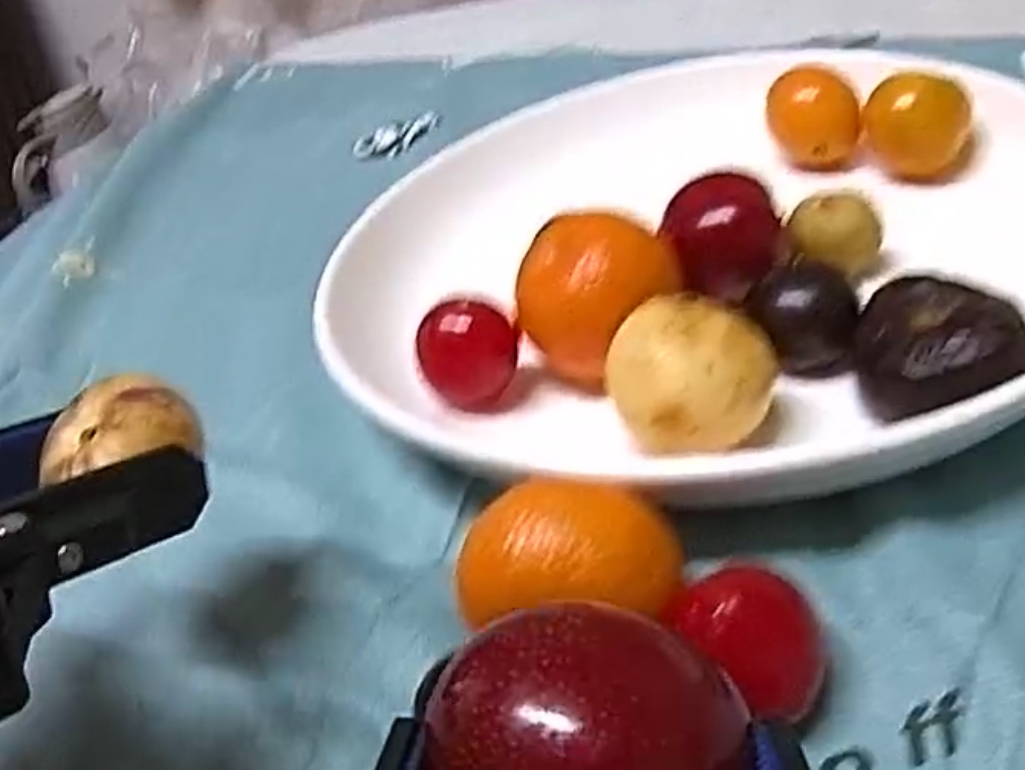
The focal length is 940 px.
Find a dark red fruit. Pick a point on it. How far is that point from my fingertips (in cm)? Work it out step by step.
Where the fingertips would meet: at (606, 765), depth ≈ 12.9 cm
Dark red fruit: at (589, 755), depth ≈ 10.6 cm
Forward = object depth - fingertip depth = 10.6 - 12.9 = -2.3 cm
Right of the fingertips ≈ -0.2 cm
Down from the fingertips ≈ -0.8 cm
Total distance = sqrt(forward^2 + right^2 + down^2) = sqrt((-2.3)^2 + (-0.2)^2 + (-0.8)^2) = 2.4 cm
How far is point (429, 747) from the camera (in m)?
0.115
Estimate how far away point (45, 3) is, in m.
1.325
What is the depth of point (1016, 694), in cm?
15.6
